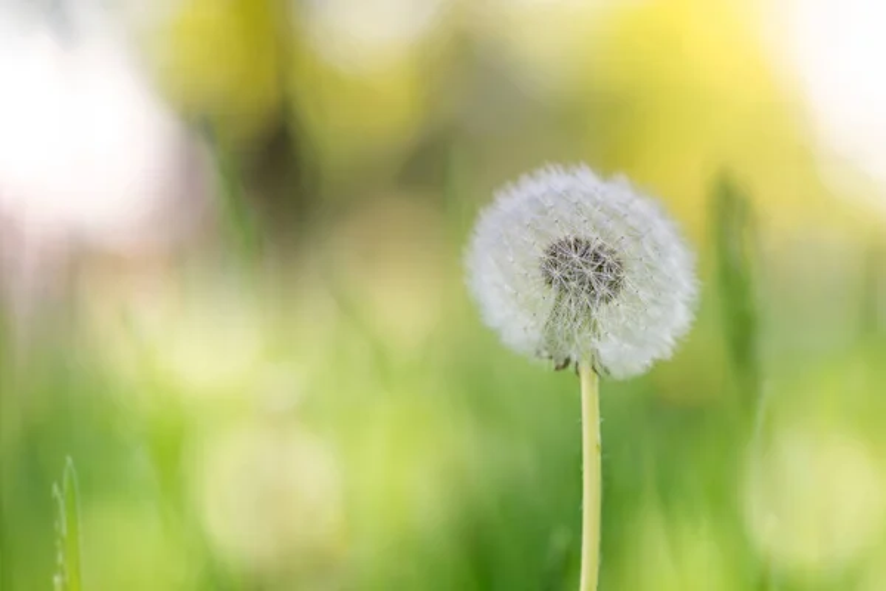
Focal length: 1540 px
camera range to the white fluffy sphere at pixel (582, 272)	11.3 in
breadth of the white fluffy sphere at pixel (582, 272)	1.7 in
